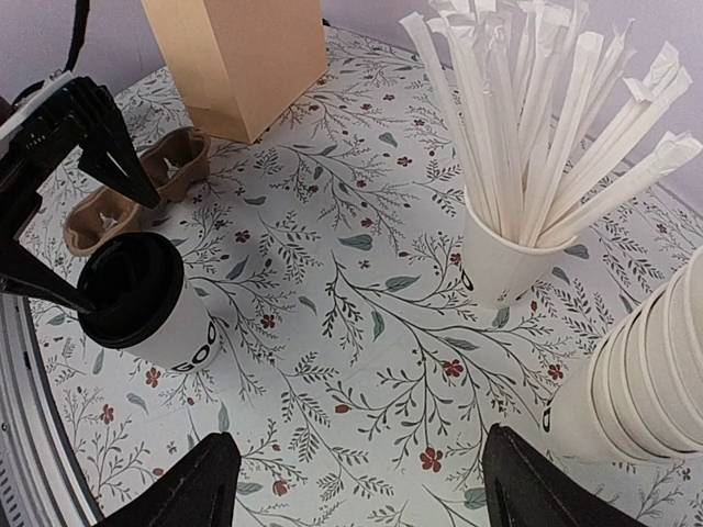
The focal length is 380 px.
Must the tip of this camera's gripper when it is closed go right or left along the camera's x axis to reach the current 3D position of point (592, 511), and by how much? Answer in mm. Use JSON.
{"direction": "right", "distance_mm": 43}

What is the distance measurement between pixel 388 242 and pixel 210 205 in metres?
0.210

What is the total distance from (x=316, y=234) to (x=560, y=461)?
0.996ft

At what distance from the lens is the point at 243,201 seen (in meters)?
0.407

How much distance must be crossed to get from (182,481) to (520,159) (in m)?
0.233

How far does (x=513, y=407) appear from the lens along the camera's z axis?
263 mm

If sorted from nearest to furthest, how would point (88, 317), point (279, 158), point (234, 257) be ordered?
point (88, 317), point (234, 257), point (279, 158)

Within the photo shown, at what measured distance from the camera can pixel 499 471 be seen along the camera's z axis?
0.082 m

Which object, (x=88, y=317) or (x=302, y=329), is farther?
(x=302, y=329)

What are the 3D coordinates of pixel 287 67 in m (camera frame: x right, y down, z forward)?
(-0.091, -0.266, 0.463)

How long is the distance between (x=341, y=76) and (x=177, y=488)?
593 mm

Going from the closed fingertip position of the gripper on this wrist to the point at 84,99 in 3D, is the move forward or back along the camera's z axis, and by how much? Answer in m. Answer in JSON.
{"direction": "forward", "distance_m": 0.027}

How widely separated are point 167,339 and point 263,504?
143mm

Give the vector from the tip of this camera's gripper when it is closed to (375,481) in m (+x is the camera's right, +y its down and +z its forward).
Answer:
(0.015, 0.110, 0.150)

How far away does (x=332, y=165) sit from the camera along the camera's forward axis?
427mm

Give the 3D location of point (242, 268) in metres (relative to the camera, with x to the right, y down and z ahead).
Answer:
(-0.109, 0.007, 0.357)

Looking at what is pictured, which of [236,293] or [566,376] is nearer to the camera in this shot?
[566,376]

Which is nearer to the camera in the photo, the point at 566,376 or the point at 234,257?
the point at 566,376

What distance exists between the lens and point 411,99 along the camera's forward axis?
0.495m

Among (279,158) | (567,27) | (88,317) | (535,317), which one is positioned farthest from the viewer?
(279,158)

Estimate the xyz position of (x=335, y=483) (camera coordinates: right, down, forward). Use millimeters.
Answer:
(-13, 165, 244)

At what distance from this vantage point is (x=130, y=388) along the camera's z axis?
0.294m

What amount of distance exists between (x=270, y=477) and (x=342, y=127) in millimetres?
405

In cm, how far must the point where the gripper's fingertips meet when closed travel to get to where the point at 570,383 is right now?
17.7

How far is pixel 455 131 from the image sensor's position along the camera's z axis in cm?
20.7

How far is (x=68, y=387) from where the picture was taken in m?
0.294

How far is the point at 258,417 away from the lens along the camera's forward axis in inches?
10.88
